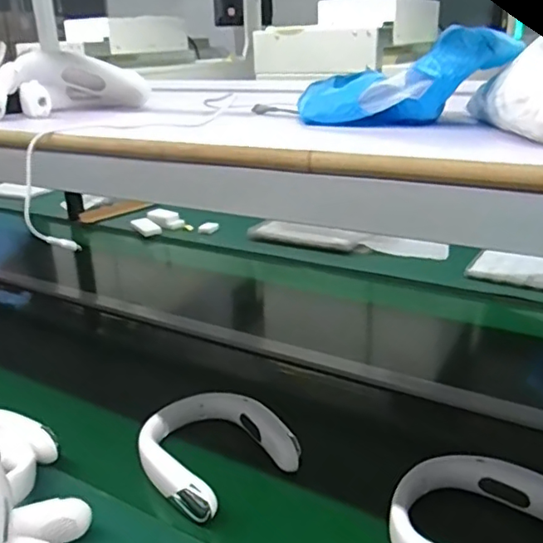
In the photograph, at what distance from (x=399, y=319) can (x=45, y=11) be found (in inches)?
58.02

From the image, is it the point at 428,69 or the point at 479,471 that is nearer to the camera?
the point at 428,69

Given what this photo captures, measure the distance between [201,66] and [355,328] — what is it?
142.1 centimetres

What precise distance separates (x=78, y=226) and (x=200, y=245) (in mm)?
491

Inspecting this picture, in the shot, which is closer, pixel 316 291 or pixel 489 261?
pixel 489 261

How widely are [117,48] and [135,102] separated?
60.86 inches

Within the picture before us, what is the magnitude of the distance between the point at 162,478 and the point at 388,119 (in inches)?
20.60

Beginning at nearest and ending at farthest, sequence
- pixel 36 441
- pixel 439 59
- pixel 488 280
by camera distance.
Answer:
pixel 439 59 → pixel 36 441 → pixel 488 280

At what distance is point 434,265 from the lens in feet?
5.199

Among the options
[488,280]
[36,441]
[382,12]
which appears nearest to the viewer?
[36,441]

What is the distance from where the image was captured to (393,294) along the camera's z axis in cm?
197.5

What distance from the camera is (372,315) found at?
6.690 ft

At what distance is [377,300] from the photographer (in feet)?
6.558

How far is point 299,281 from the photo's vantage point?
7.038ft

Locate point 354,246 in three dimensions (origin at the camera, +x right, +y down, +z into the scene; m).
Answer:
(0.244, -0.074, 1.649)

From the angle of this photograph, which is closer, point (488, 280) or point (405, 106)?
point (405, 106)

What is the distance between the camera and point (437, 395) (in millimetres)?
1056

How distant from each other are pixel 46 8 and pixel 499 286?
142.4 cm

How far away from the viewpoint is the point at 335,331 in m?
2.113

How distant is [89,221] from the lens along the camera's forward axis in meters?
2.042

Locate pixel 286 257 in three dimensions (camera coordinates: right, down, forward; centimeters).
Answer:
(4.8, -4.3, 175.4)

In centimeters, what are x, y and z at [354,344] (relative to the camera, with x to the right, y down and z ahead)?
(31.2, 27.5, 210.7)

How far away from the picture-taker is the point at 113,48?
7.343 ft
